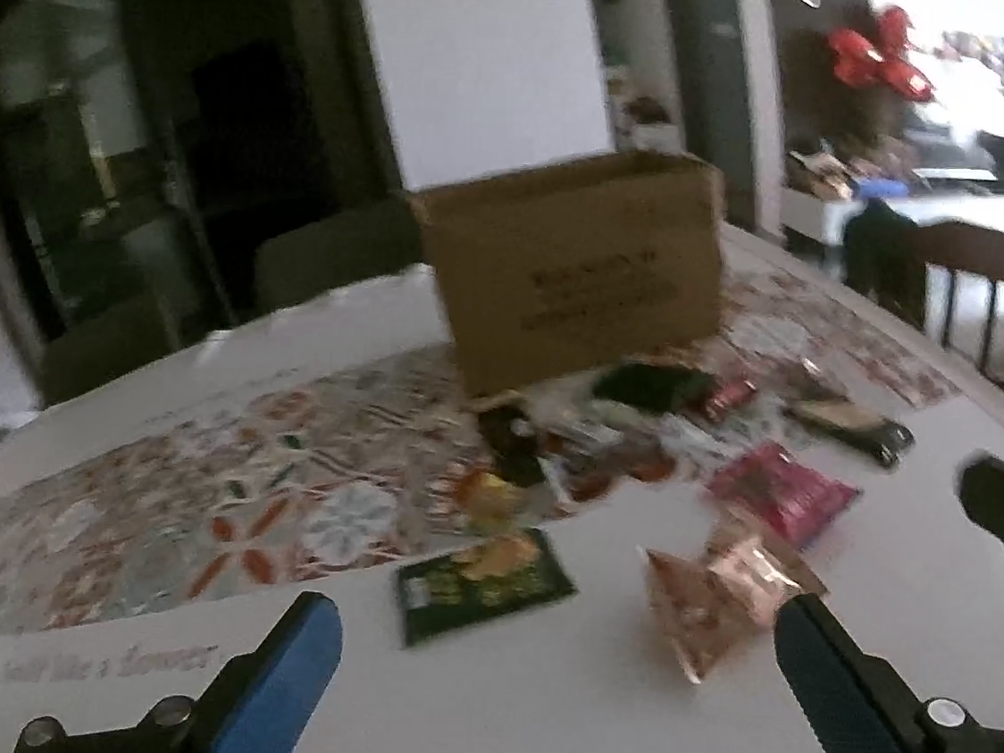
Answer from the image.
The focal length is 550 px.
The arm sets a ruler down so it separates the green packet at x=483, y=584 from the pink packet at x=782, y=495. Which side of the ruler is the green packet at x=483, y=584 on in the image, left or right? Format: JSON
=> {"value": "left"}
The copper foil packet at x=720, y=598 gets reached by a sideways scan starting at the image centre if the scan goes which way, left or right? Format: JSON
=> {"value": "right"}
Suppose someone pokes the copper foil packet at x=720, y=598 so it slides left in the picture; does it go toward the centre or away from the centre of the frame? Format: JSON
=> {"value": "toward the centre"}
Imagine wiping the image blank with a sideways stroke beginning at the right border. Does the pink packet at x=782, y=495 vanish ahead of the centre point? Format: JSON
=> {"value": "yes"}
